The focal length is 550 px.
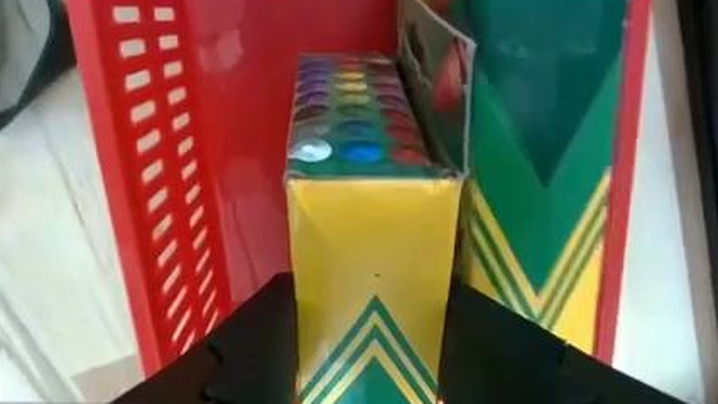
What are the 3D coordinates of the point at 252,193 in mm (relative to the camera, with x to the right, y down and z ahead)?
(-34, -3, 172)

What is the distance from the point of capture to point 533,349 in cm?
7.5

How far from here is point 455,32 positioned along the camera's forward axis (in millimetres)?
91

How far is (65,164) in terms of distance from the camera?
16.2cm

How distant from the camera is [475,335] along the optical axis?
83 mm

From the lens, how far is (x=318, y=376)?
3.64 inches

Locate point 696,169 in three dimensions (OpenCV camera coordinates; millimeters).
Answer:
(111, -11, 192)

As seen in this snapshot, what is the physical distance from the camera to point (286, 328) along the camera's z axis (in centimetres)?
8.3

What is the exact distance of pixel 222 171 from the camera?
6.63 inches

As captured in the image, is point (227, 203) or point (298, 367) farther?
point (227, 203)

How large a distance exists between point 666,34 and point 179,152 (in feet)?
0.49

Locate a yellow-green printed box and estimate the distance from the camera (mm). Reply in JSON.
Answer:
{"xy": [367, 252], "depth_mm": 84}

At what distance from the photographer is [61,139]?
0.16 m

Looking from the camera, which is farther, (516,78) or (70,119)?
(70,119)

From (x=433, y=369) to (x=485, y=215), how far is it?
1.08 inches

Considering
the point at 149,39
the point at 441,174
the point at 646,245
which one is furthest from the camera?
the point at 646,245

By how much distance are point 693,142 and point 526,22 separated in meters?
0.13

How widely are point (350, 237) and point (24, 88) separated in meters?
0.11
